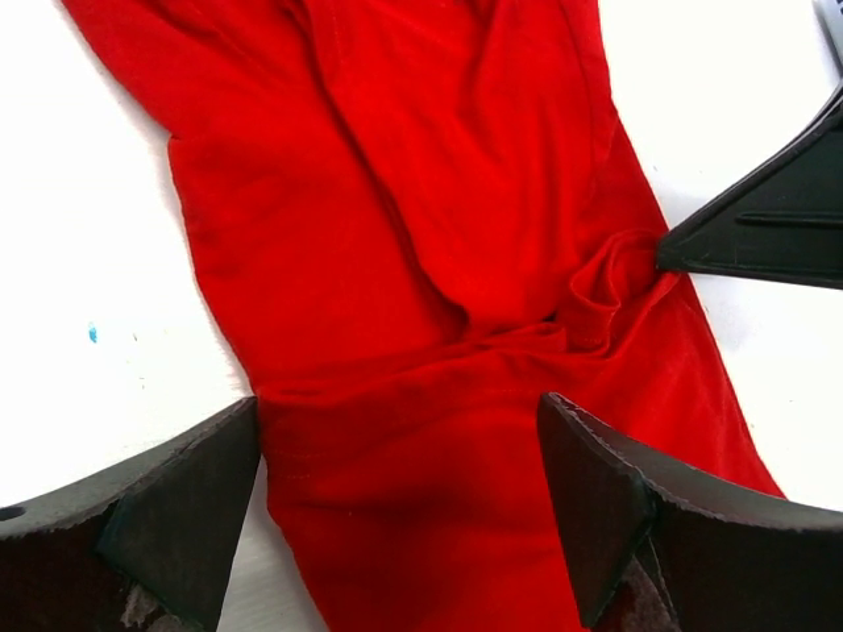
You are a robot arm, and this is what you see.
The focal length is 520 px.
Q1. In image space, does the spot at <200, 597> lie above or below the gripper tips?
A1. below

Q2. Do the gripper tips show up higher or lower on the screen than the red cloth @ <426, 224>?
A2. lower

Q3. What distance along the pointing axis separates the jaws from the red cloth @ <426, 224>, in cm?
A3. 7.6 centimetres

